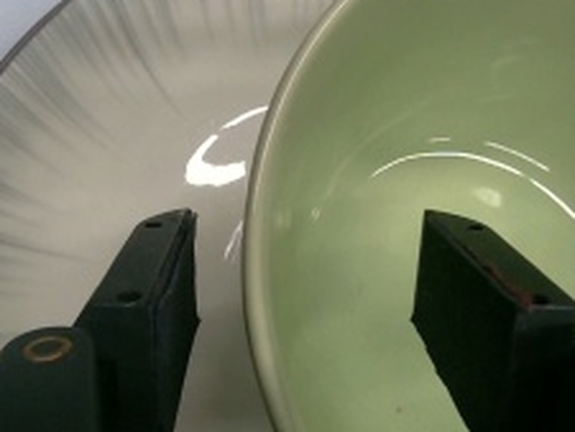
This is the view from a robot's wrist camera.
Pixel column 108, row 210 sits 13.2cm from the camera.
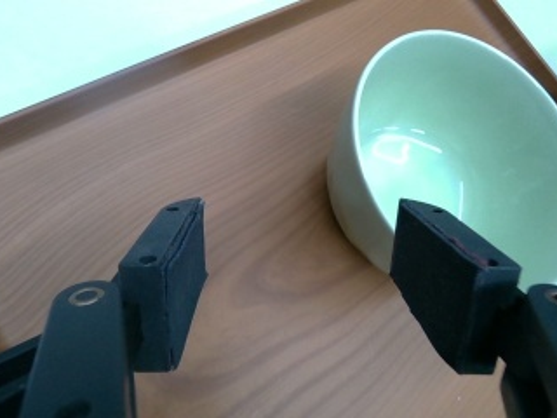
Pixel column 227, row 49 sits 20.9cm from the camera.
